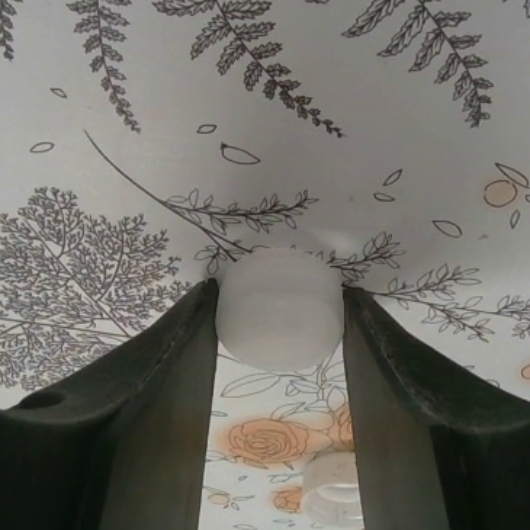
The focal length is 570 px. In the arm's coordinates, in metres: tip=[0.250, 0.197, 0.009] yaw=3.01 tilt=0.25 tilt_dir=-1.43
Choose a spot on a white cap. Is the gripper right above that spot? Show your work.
White cap: at (280, 305)
Going straight down, the gripper lands at: (279, 296)
Gap right in the image ~ 0.002 m
Gap up in the image ~ 0.009 m
Image right, in the arm's axes = (cos(yaw), sin(yaw)) = (cos(3.01), sin(3.01)) = (-0.991, 0.131)
Image up, in the arm's axes = (-sin(yaw), cos(yaw)) = (-0.131, -0.991)
Move = gap right * image right + gap up * image up = 0.002 * (-0.991, 0.131) + 0.009 * (-0.131, -0.991) = (-0.003, -0.009) m
Target = tip + move = (0.250, 0.197) + (-0.003, -0.009) = (0.247, 0.188) m
Distance to move = sqrt((-0.003)**2 + (-0.009)**2) = 0.009 m
Lined up (within 0.02 m)? 0.009 < 0.02, so yes
